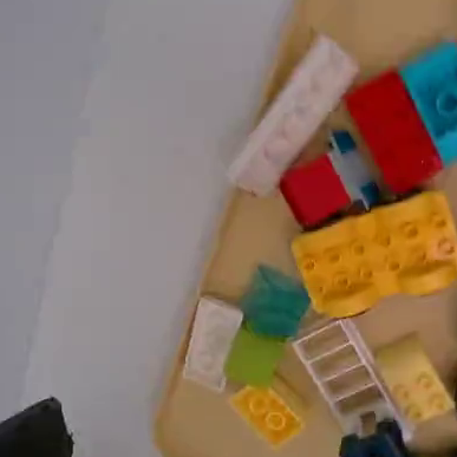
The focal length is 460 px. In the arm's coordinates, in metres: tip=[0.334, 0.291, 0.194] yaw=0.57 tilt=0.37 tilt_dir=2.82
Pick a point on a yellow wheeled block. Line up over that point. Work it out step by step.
Yellow wheeled block: at (380, 254)
Spot straight below the gripper: (366, 259)
Offset right in the image ≈ 0.009 m
Offset up in the image ≈ 0.004 m
Image right, in the arm's axes = (cos(yaw), sin(yaw)) = (cos(0.57), sin(0.57)) = (0.842, 0.540)
Image up, in the arm's axes = (-sin(yaw), cos(yaw)) = (-0.540, 0.842)
Move = offset right × image right + offset up × image up = 0.009 × (0.842, 0.540) + 0.004 × (-0.540, 0.842) = (0.005, 0.008) m
Goal = tip + move = (0.334, 0.291) + (0.005, 0.008) = (0.339, 0.299) m
Length of the move = √(0.005² + 0.008²) = 0.009 m
Lined up before moving (within 0.02 m)? 0.009 < 0.02, so yes
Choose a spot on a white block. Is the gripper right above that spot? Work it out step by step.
White block: at (294, 113)
Spot straight below the gripper: (366, 259)
Offset right in the image ≈ -0.044 m
Offset up in the image ≈ 0.087 m
Image right, in the arm's axes = (cos(yaw), sin(yaw)) = (cos(0.57), sin(0.57)) = (0.842, 0.540)
Image up, in the arm's axes = (-sin(yaw), cos(yaw)) = (-0.540, 0.842)
Move = offset right × image right + offset up × image up = -0.044 × (0.842, 0.540) + 0.087 × (-0.540, 0.842) = (-0.084, 0.049) m
Goal = tip + move = (0.334, 0.291) + (-0.084, 0.049) = (0.250, 0.340) m
Length of the move = √((-0.084)² + 0.049²) = 0.097 m
Lined up (within 0.02 m)? 0.097 ≥ 0.02, so no
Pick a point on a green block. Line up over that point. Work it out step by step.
Green block: at (254, 358)
Spot straight below the gripper: (366, 259)
Offset right in the image ≈ -0.073 m
Offset up in the image ≈ -0.071 m
Image right, in the arm's axes = (cos(yaw), sin(yaw)) = (cos(0.57), sin(0.57)) = (0.842, 0.540)
Image up, in the arm's axes = (-sin(yaw), cos(yaw)) = (-0.540, 0.842)
Move = offset right × image right + offset up × image up = -0.073 × (0.842, 0.540) + (-0.071) × (-0.540, 0.842) = (-0.023, -0.099) m
Goal = tip + move = (0.334, 0.291) + (-0.023, -0.099) = (0.311, 0.192) m
Length of the move = √((-0.023)² + (-0.099)²) = 0.102 m
Lined up before moving (within 0.02 m)? 0.102 ≥ 0.02, so no
